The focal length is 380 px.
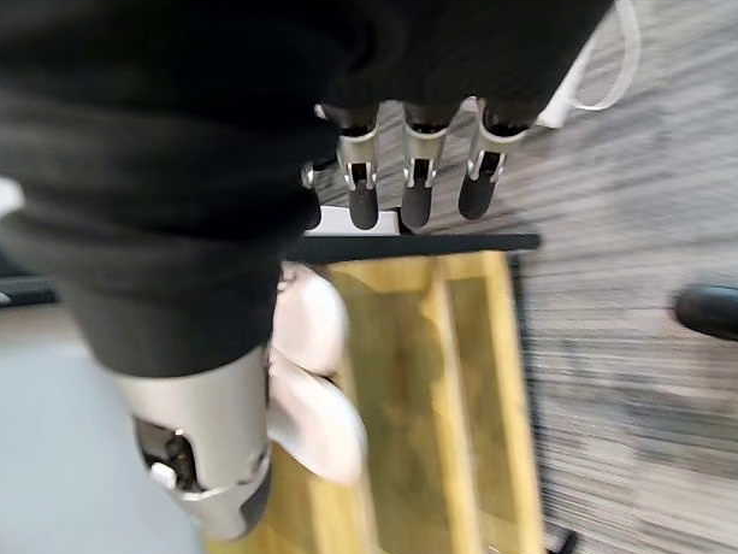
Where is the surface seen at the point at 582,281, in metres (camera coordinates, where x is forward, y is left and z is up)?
(0.633, -0.343, -0.008)

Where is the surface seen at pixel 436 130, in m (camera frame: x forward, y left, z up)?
(0.127, -0.022, 0.047)

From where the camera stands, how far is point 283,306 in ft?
1.253

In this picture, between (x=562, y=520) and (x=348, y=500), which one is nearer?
(x=348, y=500)

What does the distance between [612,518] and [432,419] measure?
399mm

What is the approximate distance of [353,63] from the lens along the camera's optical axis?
0.063m

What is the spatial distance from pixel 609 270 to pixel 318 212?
650 mm

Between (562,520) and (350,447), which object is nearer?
(350,447)

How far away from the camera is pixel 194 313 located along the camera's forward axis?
0.066m

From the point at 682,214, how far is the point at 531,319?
0.256 m

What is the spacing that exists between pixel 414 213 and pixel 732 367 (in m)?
0.586

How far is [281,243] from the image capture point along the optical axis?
6.6 centimetres

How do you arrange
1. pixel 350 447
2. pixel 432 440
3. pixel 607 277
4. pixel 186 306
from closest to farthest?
pixel 186 306 < pixel 350 447 < pixel 432 440 < pixel 607 277

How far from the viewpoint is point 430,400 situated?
0.499 metres

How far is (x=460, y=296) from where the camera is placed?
0.658 m

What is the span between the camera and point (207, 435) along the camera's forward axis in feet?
0.314

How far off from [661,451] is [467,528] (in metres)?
0.331

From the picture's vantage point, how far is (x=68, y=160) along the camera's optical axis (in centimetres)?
4.5

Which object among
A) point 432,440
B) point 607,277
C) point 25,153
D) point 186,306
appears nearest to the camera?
point 25,153

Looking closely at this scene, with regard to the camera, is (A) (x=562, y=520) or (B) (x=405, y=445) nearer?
(B) (x=405, y=445)

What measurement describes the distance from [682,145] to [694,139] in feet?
0.045

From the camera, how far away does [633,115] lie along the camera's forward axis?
57.4cm

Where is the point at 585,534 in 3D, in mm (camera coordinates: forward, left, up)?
(654, -377, -448)
